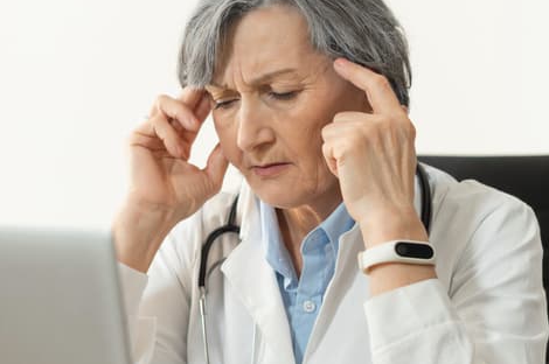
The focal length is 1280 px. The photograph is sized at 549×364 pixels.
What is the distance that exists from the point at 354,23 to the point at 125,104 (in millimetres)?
1735

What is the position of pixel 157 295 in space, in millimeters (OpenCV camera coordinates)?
(-157, 153, 1706)

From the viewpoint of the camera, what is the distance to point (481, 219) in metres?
1.58

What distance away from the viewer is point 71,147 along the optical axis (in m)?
3.32

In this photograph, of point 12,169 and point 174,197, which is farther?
point 12,169

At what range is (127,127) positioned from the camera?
3296 millimetres

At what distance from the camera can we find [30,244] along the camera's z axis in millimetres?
940

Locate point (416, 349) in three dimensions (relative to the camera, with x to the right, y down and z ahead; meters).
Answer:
(0.14, 0.17, 1.31)

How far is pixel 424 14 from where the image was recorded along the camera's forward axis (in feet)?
9.95

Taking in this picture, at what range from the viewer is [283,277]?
5.54 ft

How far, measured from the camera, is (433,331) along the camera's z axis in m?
1.31

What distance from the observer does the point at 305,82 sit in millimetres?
1612

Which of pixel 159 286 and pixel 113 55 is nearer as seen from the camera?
pixel 159 286

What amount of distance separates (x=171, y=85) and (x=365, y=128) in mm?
1783

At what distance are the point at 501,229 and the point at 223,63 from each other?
16.0 inches

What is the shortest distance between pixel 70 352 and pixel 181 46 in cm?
83

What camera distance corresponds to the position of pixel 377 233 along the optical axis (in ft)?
4.60

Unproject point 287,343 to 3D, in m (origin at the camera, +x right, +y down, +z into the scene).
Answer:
(0.02, 0.20, 1.59)

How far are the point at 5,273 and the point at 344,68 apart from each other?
2.36 ft

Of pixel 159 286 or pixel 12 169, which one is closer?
pixel 159 286

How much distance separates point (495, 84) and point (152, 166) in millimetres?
1442
